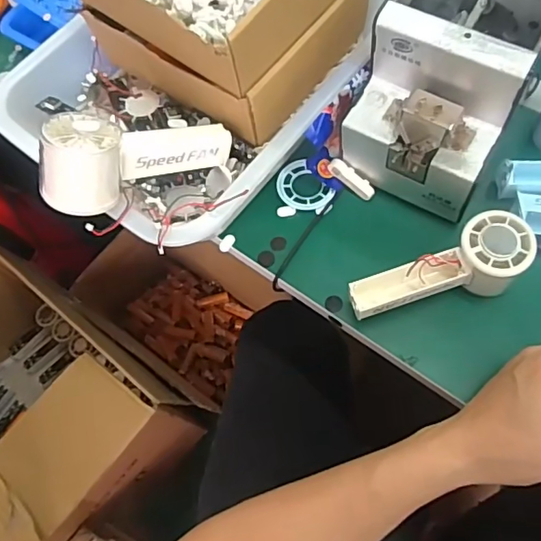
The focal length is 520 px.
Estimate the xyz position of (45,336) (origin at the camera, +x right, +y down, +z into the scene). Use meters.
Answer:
(-0.510, 0.149, 1.242)

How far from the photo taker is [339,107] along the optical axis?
46.9cm

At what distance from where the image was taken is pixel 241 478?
2.075 ft

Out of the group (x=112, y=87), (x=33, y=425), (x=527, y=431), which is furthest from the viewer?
(x=33, y=425)

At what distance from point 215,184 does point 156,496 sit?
76.1 cm

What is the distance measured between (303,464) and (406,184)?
368mm

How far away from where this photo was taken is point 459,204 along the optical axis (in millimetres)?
449

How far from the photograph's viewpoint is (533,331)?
43.6 centimetres

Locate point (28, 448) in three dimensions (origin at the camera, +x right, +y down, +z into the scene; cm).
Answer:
(-39.1, 28.8, 89.2)

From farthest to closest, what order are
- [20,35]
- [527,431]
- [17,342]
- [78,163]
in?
[17,342], [20,35], [78,163], [527,431]

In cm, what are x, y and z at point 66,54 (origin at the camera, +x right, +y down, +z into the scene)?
(-19.2, -20.7, 50.7)

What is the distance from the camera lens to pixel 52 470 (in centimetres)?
87.6

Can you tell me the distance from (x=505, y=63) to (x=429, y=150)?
0.086 meters

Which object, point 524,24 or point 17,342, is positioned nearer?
point 524,24

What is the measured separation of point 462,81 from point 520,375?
22.9 cm

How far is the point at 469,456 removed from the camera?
1.157 feet

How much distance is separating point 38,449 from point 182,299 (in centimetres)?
42.1

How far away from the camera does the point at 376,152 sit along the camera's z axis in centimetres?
48.9

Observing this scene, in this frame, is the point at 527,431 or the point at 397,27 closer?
the point at 527,431

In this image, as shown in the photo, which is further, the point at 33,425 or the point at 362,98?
the point at 33,425

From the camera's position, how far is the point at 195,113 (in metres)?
0.497

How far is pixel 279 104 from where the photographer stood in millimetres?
470

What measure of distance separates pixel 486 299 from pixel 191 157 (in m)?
0.285
